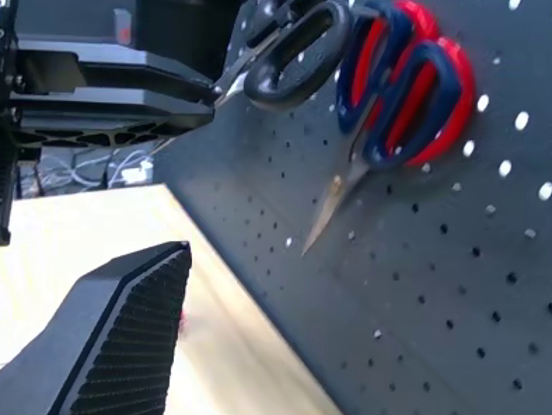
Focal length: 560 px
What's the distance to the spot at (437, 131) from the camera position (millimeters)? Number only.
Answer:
265
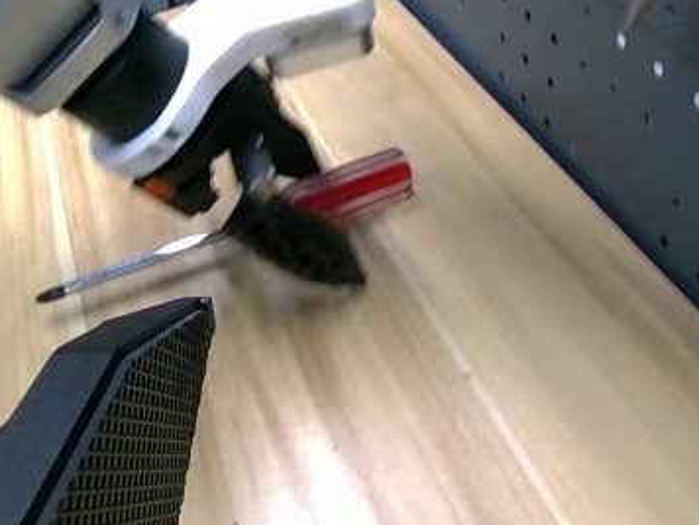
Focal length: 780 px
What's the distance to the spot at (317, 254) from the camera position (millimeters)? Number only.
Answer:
320
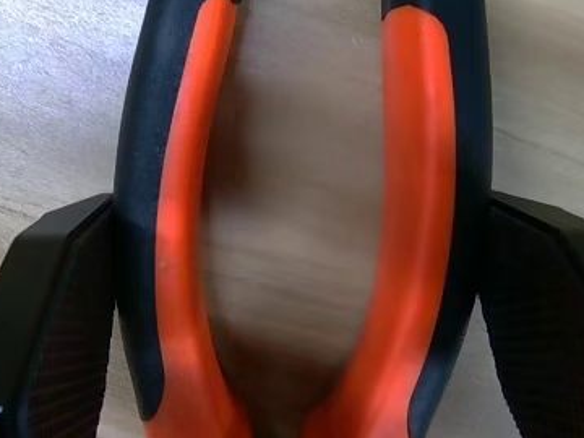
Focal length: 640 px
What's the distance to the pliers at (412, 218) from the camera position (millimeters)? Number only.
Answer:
89
